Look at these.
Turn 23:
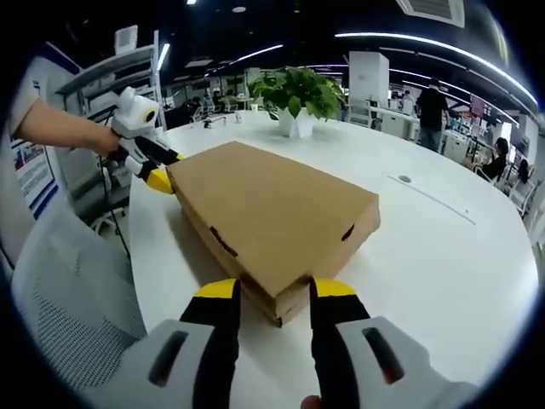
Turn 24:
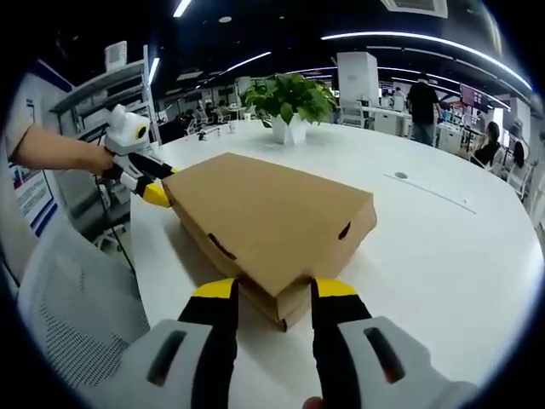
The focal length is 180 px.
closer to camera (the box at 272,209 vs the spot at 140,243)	the box at 272,209
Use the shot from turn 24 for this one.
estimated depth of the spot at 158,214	0.361m
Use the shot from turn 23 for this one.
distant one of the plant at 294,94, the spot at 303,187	the plant at 294,94
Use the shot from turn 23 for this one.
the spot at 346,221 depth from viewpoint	0.137m
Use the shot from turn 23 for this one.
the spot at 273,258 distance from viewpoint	0.113m
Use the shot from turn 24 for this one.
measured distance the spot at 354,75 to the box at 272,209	5.879m
